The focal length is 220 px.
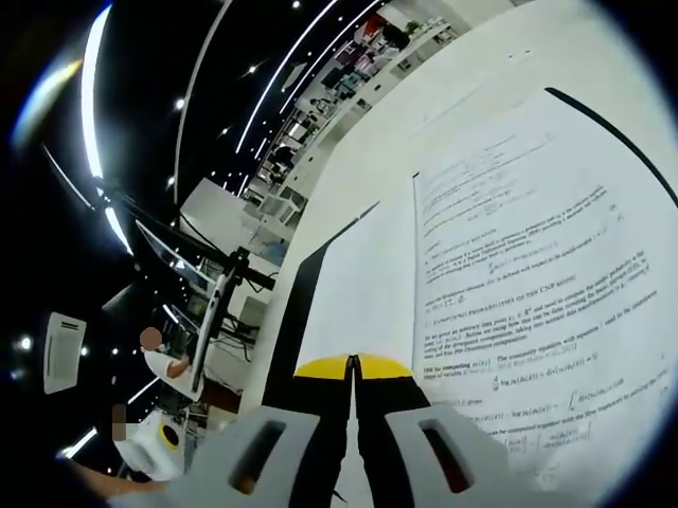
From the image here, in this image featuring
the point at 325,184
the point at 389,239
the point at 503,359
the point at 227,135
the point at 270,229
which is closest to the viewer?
the point at 503,359

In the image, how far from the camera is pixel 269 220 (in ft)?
10.64

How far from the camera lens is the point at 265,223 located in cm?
331.7

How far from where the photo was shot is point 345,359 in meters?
0.10

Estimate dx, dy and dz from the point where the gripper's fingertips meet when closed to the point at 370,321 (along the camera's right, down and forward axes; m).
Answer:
(0.014, -0.010, 0.053)

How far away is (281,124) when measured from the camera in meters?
4.84

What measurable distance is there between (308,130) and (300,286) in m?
5.79

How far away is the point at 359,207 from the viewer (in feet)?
1.09

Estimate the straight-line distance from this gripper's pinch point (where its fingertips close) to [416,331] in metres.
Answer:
0.04

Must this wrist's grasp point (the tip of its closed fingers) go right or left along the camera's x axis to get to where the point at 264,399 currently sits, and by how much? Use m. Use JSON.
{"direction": "left", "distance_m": 0.137}

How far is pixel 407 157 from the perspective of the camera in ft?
0.93

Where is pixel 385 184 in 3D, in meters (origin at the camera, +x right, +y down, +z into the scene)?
(0.052, -0.104, 0.298)

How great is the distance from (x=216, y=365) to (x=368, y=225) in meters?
1.73

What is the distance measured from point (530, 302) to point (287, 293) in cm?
40.6

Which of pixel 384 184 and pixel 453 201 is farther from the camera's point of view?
pixel 384 184

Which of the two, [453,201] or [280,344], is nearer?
[453,201]

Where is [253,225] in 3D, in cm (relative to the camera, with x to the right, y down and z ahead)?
(-175.6, -60.9, 386.9)

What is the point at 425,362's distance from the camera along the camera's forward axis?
0.11 metres

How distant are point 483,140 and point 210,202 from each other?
4814mm

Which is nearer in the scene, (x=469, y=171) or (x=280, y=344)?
(x=469, y=171)

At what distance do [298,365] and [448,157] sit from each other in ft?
0.94

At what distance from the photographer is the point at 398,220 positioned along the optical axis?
0.21 m

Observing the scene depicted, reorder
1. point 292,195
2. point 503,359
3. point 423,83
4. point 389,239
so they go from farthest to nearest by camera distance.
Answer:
point 292,195
point 423,83
point 389,239
point 503,359

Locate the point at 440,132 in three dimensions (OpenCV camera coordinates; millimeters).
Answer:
(119, -163, 238)

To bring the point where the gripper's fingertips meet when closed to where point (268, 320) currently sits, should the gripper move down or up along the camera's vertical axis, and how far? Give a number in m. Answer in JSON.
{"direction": "down", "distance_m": 0.074}

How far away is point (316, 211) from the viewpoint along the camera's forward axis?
56.9 cm

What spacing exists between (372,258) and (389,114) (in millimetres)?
469
